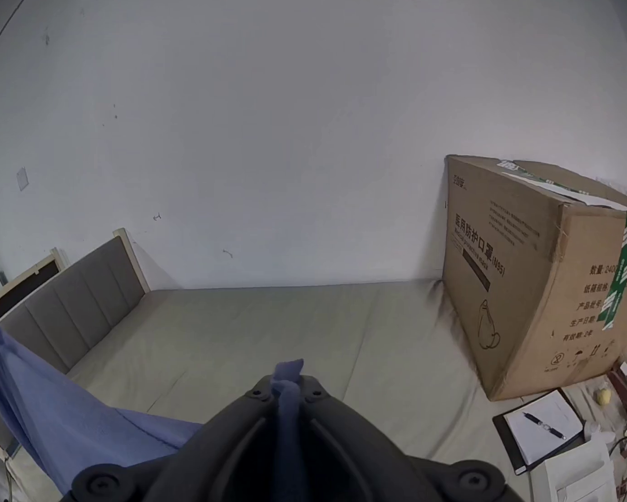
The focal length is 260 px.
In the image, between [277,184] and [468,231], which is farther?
[277,184]

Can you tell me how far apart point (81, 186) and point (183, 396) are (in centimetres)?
133.4

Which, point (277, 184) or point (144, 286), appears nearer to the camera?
point (277, 184)

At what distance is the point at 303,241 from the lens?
1.050 m

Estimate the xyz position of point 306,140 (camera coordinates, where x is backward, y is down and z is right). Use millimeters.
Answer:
(-881, -399, -20)

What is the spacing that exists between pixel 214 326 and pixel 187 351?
0.153 meters

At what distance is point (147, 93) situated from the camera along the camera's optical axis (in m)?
0.836

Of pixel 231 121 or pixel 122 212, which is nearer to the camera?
pixel 231 121

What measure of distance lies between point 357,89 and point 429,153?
33.4cm

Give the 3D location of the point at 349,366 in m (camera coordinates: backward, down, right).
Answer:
(-0.676, 0.322, 0.108)

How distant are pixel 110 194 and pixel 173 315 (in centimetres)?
74.9

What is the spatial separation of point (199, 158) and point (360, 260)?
0.783 m

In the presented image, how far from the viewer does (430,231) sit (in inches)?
37.85

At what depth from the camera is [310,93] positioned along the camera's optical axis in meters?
0.805

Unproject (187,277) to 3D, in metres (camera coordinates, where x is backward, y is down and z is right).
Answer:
(-1.212, 0.131, -0.641)

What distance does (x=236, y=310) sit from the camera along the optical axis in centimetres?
98.7

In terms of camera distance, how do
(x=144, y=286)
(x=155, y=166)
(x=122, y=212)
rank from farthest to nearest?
(x=144, y=286)
(x=122, y=212)
(x=155, y=166)

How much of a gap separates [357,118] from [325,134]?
0.129 meters

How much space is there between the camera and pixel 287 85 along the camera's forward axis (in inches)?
31.44

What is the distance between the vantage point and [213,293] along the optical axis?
1.137 m

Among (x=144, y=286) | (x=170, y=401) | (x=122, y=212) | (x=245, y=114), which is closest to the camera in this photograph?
(x=170, y=401)

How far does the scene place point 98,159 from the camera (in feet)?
3.220

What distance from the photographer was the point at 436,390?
55.6cm
